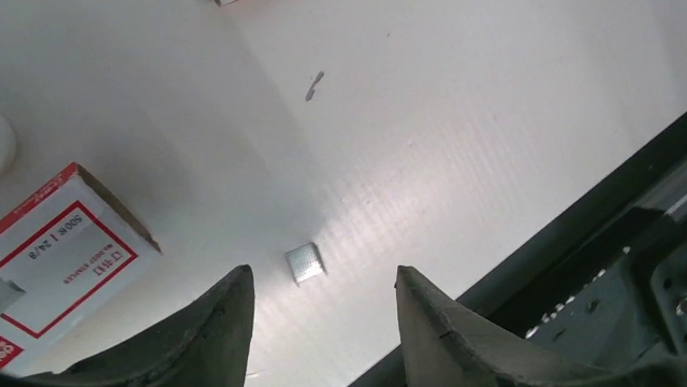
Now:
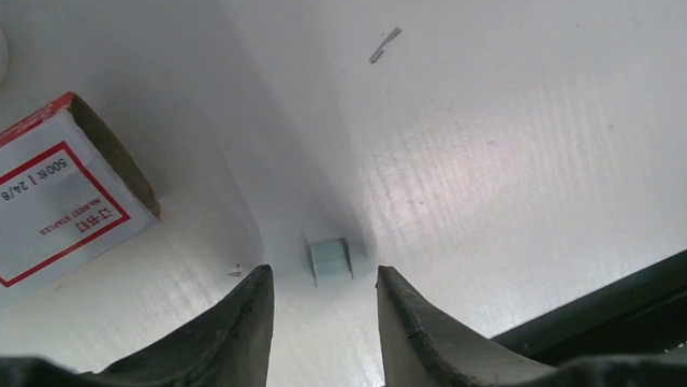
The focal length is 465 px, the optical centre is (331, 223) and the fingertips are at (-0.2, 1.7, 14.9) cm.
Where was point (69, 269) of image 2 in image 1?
[90, 312]
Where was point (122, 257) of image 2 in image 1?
[135, 293]
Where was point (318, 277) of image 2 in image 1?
[298, 280]
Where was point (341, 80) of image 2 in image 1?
[287, 117]
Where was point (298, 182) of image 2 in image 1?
[268, 203]
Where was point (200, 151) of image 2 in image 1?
[183, 192]
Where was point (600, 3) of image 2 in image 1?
[463, 31]
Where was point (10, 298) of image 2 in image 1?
[40, 348]
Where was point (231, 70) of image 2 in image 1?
[200, 125]
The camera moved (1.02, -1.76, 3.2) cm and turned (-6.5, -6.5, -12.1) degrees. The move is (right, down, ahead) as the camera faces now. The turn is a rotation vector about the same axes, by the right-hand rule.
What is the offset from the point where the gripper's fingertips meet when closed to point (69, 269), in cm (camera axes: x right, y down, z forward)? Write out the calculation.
In image 1: (90, 312)
Lens distortion: small
Without the rotation = (90, 312) rotated by (6.5, 6.5, 12.1) degrees = (148, 212)
Disparity in x = 148 - 69 = 79 px
Pixels from centre = 148 - 331 = -183 px
Depth = (focal length * move right - pixels from centre * move ahead) / disparity = (465 * 1.02 - (-183) * 3.2) / 79 = (474.3 - (-585.6)) / 79 = 1059.9 / 79 = 13.4 cm
Right of the camera = (x - centre x) * depth / focal length = (69 - 331) * 13.4 / 465 = -7.6 cm
Down from the camera = (y - centre y) * depth / focal length = (269 - 223) * 13.4 / 465 = 1.3 cm
From the fingertips = (right, down, depth) - fingertips = (-7.6, 1.3, 13.4) - (-0.2, 1.7, 14.9) = (-7.4, -0.4, -1.5) cm
Between the fingers? no
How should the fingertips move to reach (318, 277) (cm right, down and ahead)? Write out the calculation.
In image 1: (298, 280)
Lens distortion: small
Without the rotation = (298, 280) rotated by (6.5, 6.5, 12.1) degrees = (345, 225)
Disparity in y = 225 - 277 = -52 px
Pixels from centre = 225 - 223 = 2 px
Depth = (focal length * move down - pixels from centre * move ahead) / disparity = (465 * (-1.76) - 2 * 3.2) / (-52) = (-818.4 - 6.4) / (-52) = -824.8 / (-52) = 15.9 cm
Right of the camera = (x - centre x) * depth / focal length = (318 - 331) * 15.9 / 465 = -0.4 cm
Down from the camera = (y - centre y) * depth / focal length = (277 - 223) * 15.9 / 465 = 1.8 cm
From the fingertips = (right, down, depth) - fingertips = (-0.4, 1.8, 15.9) - (-0.2, 1.7, 14.9) = (-0.2, 0.1, 1.0) cm
Between the fingers? yes
